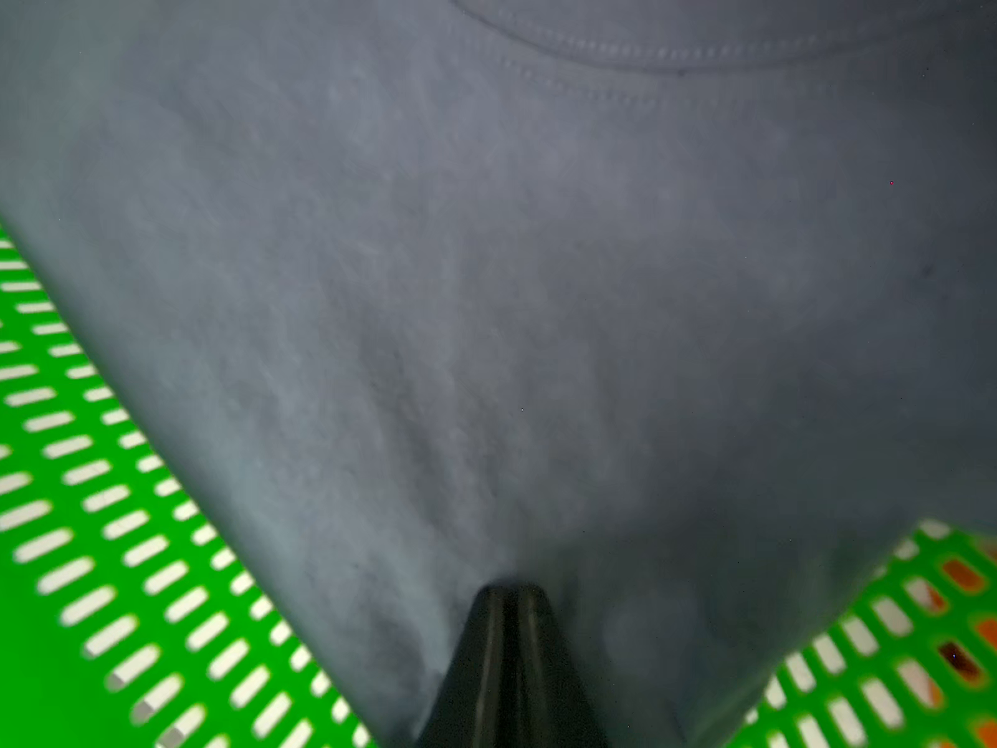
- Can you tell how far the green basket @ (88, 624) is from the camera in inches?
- The distance between the camera and the green basket @ (88, 624) comes out to 3 inches.
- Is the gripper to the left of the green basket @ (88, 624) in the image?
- No
